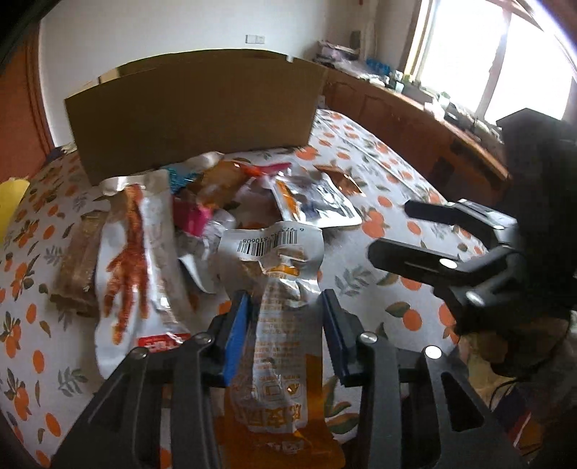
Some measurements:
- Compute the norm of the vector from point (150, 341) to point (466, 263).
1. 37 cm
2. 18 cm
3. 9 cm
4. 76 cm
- 2
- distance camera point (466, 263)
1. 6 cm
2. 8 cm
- 2
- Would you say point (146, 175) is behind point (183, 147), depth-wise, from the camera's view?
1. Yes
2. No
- 2
